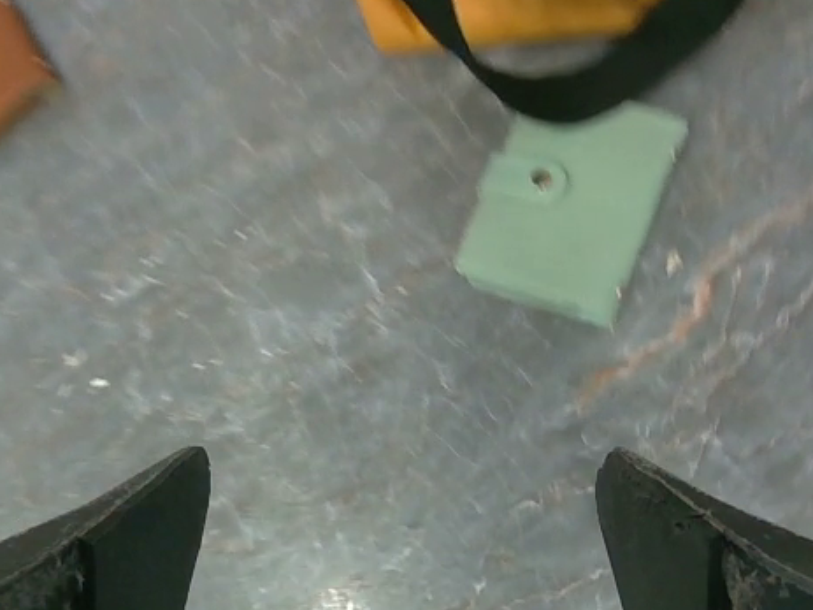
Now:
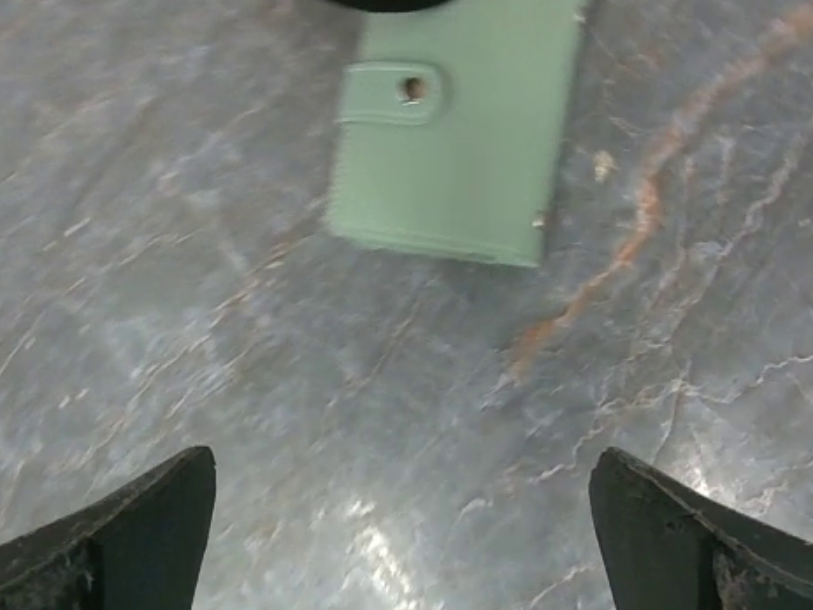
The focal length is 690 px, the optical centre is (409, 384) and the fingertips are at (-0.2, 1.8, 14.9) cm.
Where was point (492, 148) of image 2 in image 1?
[593, 232]
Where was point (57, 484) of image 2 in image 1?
[174, 430]
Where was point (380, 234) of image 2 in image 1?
[494, 277]
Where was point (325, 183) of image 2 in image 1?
[456, 236]
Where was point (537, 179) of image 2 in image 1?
[623, 260]
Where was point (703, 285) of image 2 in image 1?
[737, 363]
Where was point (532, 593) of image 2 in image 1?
[562, 585]
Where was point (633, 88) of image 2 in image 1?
[704, 212]
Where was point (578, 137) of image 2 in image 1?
[657, 238]
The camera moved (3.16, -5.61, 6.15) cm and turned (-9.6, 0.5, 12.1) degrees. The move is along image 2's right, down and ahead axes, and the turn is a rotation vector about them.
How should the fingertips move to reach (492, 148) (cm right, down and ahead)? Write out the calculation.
In image 1: (593, 232)
Lens distortion: small
Corrected for the turn = (593, 232) rotated by (9.6, -0.5, -12.1) degrees = (547, 69)
Shift in y = 69 - 148 = -79 px
Pixels from centre = 69 - 384 = -315 px
Depth = (focal length · move down - pixels from centre · move ahead) / shift = (690 · (-5.61) - (-315) · 6.15) / (-79) = (-3870.9 - (-1937.25)) / (-79) = -1933.65 / (-79) = 24.5 cm
Right of the camera = (x - centre x) · depth / focal length = (492 - 409) · 24.5 / 690 = 2.9 cm
Down from the camera = (y - centre y) · depth / focal length = (148 - 384) · 24.5 / 690 = -8.4 cm
From the fingertips = (right, down, depth) - fingertips = (2.9, -8.4, 24.5) - (-0.2, 1.8, 14.9) = (3.1, -10.2, 9.6) cm
Between the fingers? no
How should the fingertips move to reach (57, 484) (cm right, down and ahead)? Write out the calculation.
In image 1: (174, 430)
Lens distortion: small
Corrected for the turn = (174, 430) rotated by (9.6, -0.5, -12.1) degrees = (171, 364)
Shift in y = 364 - 484 = -120 px
Pixels from centre = 364 - 384 = -20 px
Depth = (focal length · move down - pixels from centre · move ahead) / shift = (690 · (-5.61) - (-20) · 6.15) / (-120) = (-3870.9 - (-123)) / (-120) = -3747.9 / (-120) = 31.2 cm
Right of the camera ≈ -16.1 cm
Down from the camera ≈ 4.6 cm
From the fingertips = (right, down, depth) - fingertips = (-16.1, 4.6, 31.2) - (-0.2, 1.8, 14.9) = (-15.9, 2.8, 16.3) cm
Between the fingers? no
